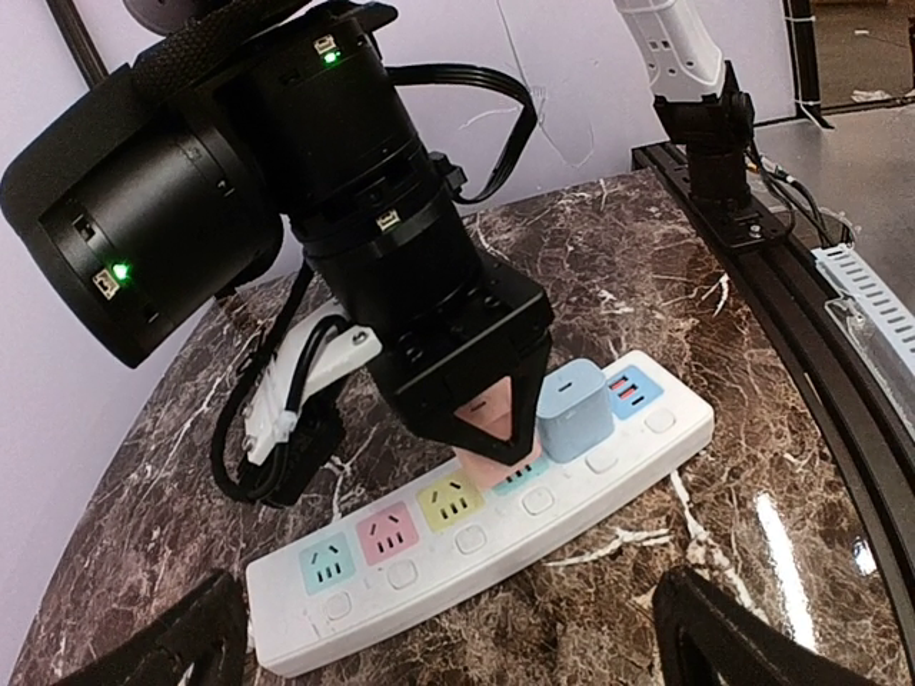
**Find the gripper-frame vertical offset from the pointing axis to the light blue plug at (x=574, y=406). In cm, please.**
down 4.0 cm

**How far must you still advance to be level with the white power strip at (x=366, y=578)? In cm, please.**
11.3 cm

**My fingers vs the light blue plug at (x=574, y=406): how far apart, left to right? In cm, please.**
right 6.2 cm

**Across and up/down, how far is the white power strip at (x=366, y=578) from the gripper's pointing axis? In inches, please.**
left 1.9 in, down 5.2 in

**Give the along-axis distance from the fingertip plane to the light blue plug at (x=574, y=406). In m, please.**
0.147 m

